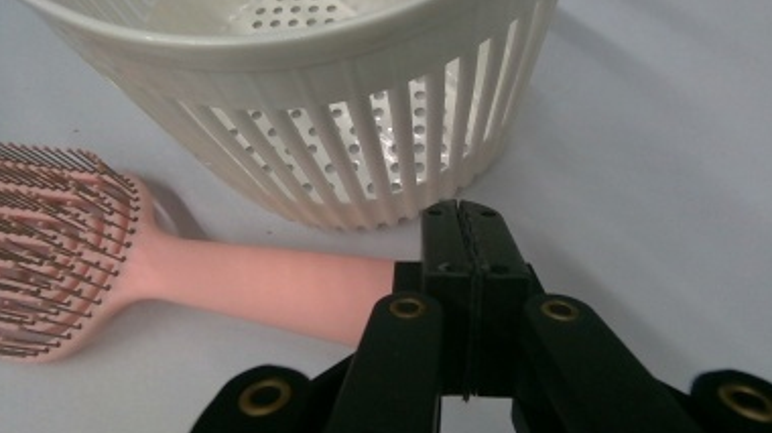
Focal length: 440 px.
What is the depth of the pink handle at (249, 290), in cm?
13.4
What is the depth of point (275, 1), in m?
0.206
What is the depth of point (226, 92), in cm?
8.1
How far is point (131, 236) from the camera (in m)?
0.147
